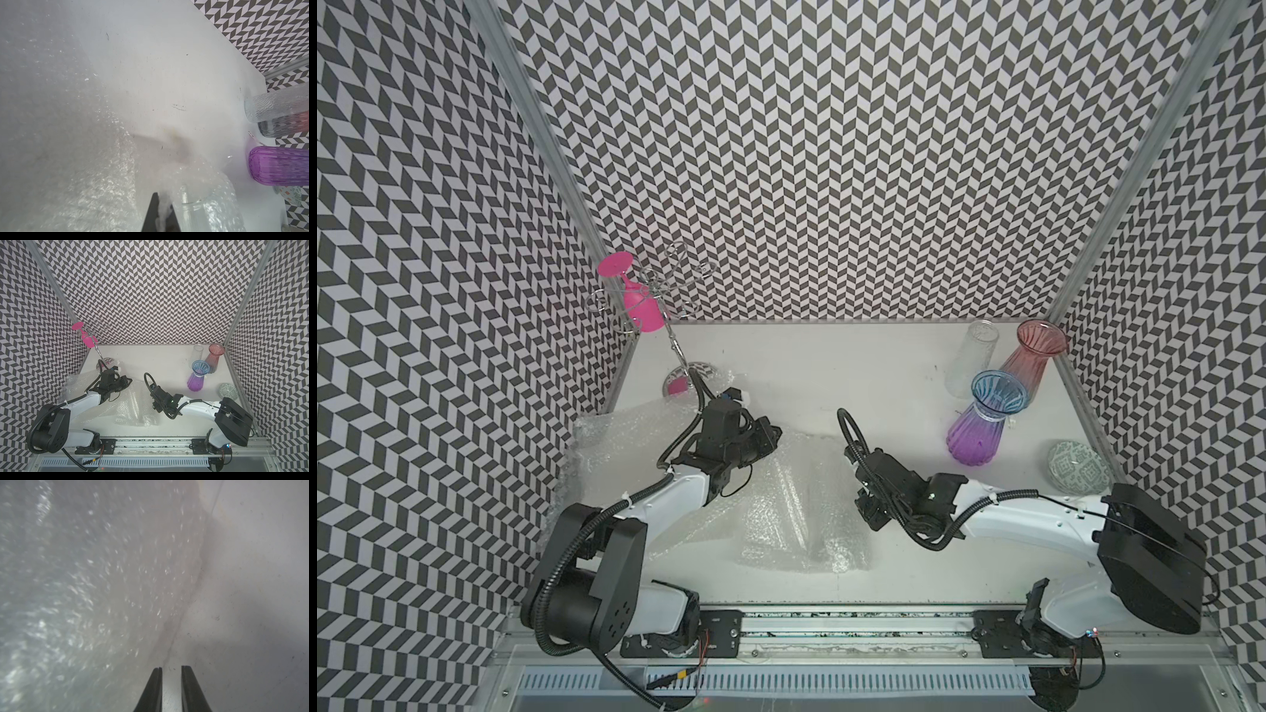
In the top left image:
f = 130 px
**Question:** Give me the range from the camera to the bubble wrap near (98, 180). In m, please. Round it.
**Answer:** 0.14 meters

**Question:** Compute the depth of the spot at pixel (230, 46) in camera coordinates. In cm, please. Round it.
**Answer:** 49 centimeters

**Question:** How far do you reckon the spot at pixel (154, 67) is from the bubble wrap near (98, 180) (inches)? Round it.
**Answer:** 7 inches

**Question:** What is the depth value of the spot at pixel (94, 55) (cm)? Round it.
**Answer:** 17 centimeters

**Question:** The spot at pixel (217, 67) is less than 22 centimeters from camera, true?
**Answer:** no

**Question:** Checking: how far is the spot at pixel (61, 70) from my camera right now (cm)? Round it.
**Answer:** 13 centimeters

